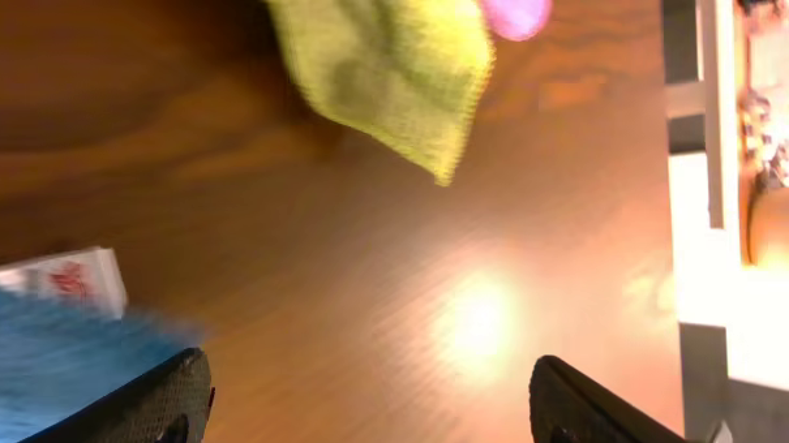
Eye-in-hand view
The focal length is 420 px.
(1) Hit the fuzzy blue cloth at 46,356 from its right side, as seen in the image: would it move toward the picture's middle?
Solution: no
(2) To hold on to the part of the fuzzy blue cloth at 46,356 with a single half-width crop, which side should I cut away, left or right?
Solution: right
